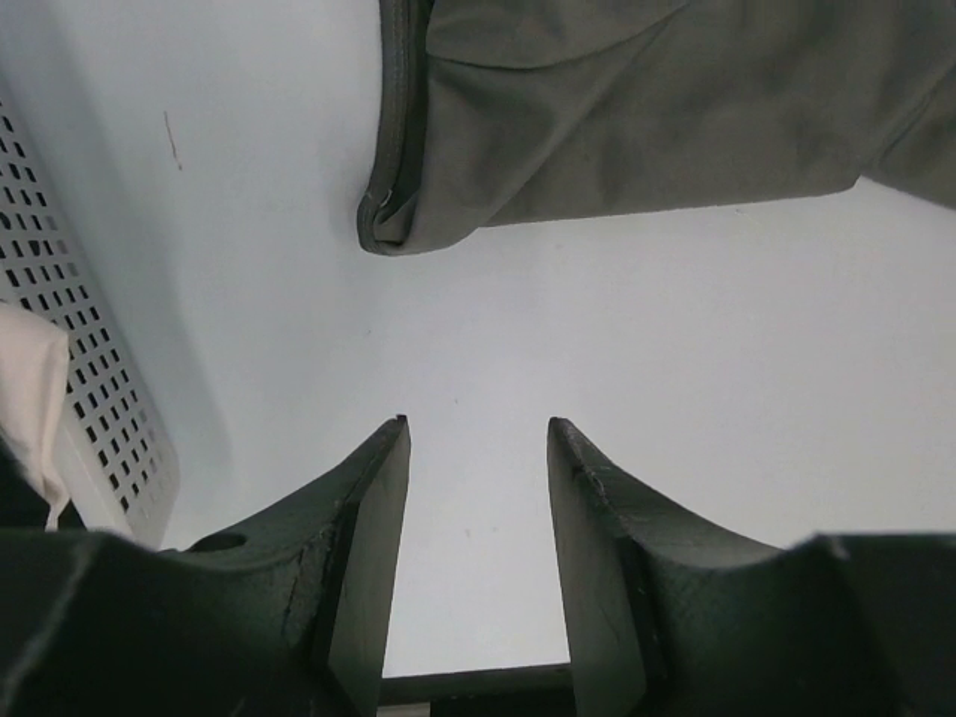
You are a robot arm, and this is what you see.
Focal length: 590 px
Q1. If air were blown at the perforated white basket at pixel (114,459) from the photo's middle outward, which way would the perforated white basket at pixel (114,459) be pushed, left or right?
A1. left

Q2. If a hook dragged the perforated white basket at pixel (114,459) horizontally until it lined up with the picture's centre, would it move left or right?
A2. right

